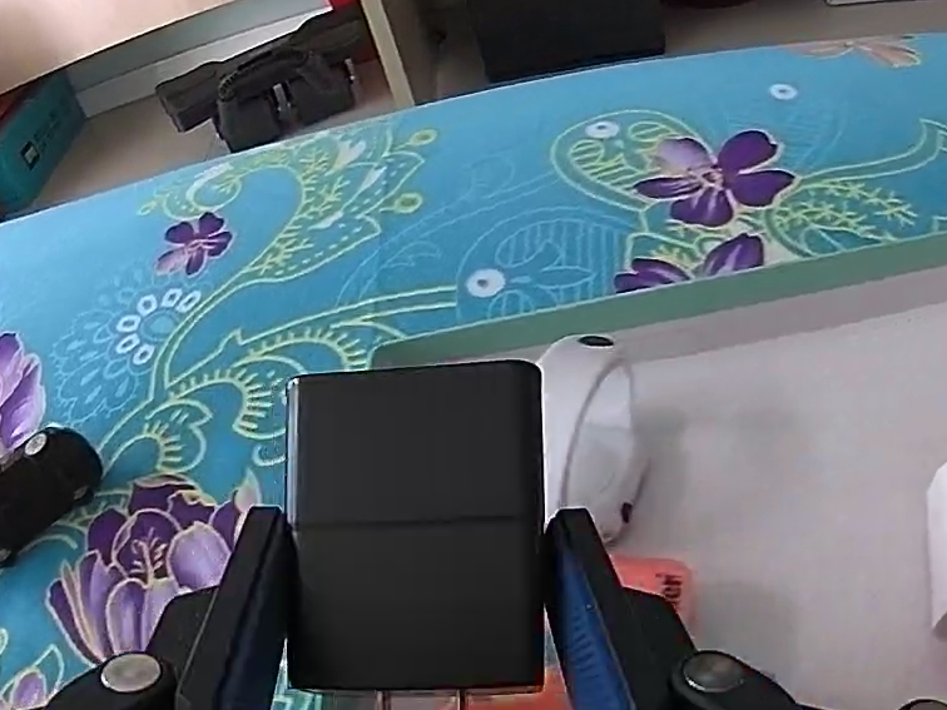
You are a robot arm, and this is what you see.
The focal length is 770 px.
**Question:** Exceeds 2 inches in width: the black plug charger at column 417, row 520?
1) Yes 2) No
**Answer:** 2)

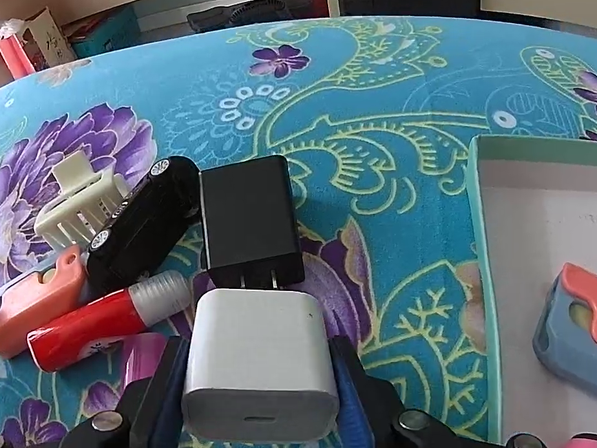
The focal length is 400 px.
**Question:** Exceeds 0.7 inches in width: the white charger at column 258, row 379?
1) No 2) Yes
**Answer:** 2)

